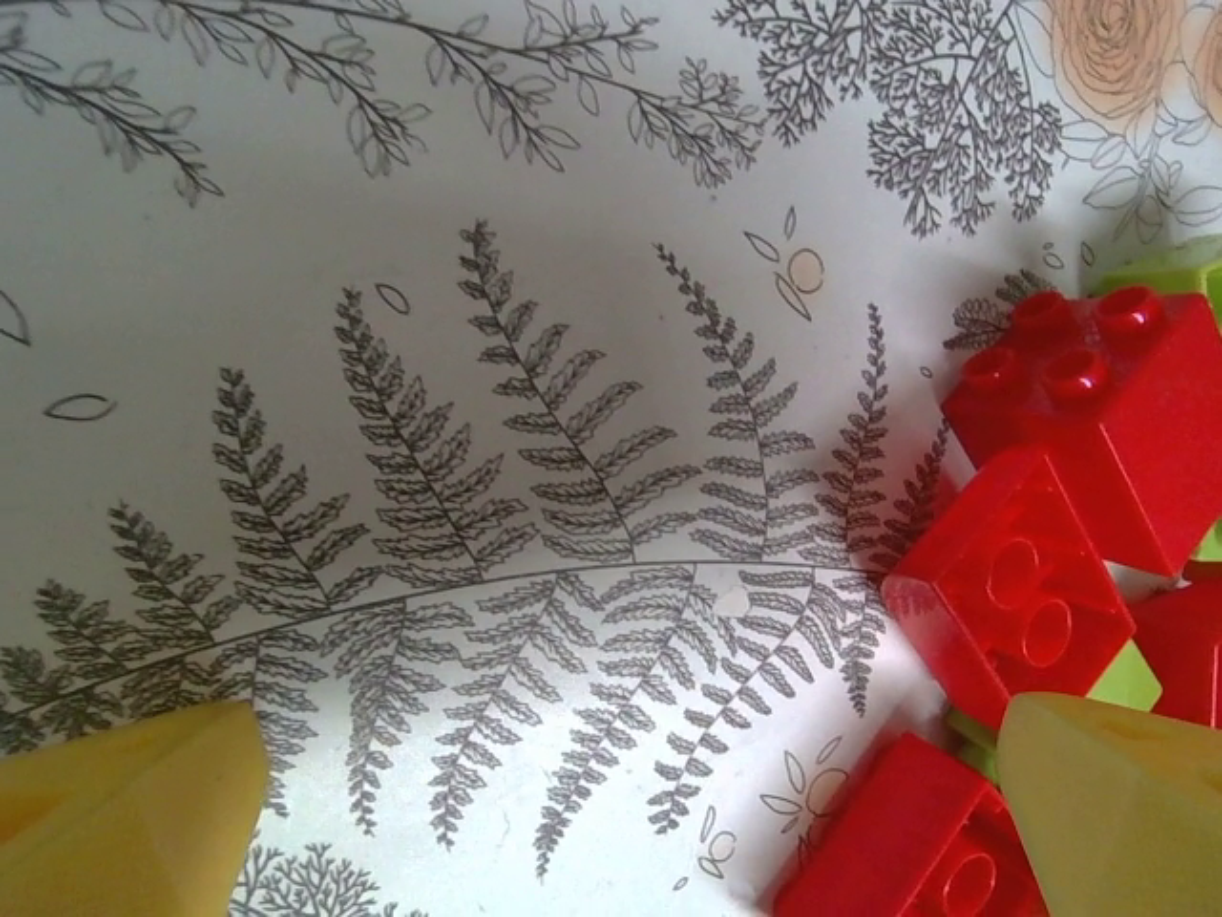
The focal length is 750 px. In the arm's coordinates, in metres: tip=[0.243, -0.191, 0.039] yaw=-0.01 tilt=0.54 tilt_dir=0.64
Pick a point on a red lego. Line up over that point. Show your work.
Red lego: pixel (923, 841)
Spot straight below the gripper: (557, 658)
Gap right in the image: about 0.059 m
Gap up in the image: about -0.037 m
Image right, in the arm's axes = (cos(yaw), sin(yaw)) = (cos(-0.01), sin(-0.01)) = (1.000, -0.010)
Image up, in the arm's axes = (-sin(yaw), cos(yaw)) = (0.010, 1.000)
Move = gap right * image right + gap up * image up = 0.059 * (1.000, -0.010) + (-0.037) * (0.010, 1.000) = (0.059, -0.038) m
Target = tip + move = (0.243, -0.191) + (0.059, -0.038) = (0.302, -0.229) m
Distance to move = sqrt(0.059^2 + (-0.038)^2) = 0.070 m
Already lined up (within 0.02 m)? 0.070 >= 0.02, so no
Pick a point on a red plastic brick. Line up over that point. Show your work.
Red plastic brick: pixel (1003, 597)
Spot straight below the gripper: (557, 658)
Gap right in the image: about 0.073 m
Gap up in the image: about 0.006 m
Image right, in the arm's axes = (cos(yaw), sin(yaw)) = (cos(-0.01), sin(-0.01)) = (1.000, -0.010)
Image up, in the arm's axes = (-sin(yaw), cos(yaw)) = (0.010, 1.000)
Move = gap right * image right + gap up * image up = 0.073 * (1.000, -0.010) + 0.006 * (0.010, 1.000) = (0.073, 0.005) m
Target = tip + move = (0.243, -0.191) + (0.073, 0.005) = (0.316, -0.186) m
Distance to move = sqrt(0.073^2 + 0.005^2) = 0.073 m
Already lined up (within 0.02 m)? 0.073 >= 0.02, so no
